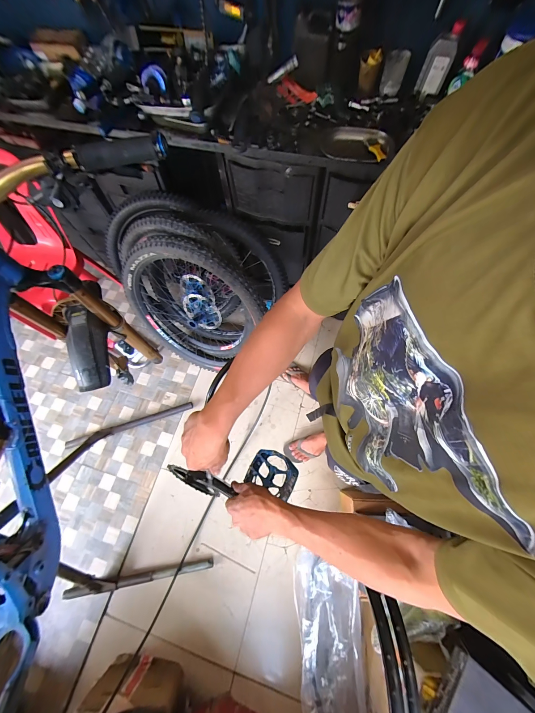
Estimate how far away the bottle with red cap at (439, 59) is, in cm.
80.5
